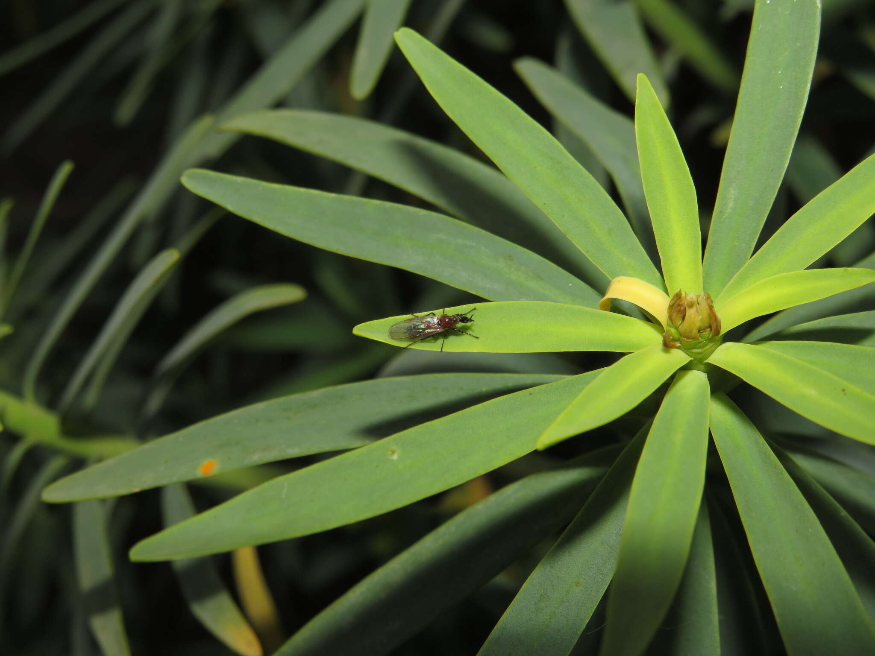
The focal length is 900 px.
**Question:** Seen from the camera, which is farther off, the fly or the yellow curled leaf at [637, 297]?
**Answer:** The fly

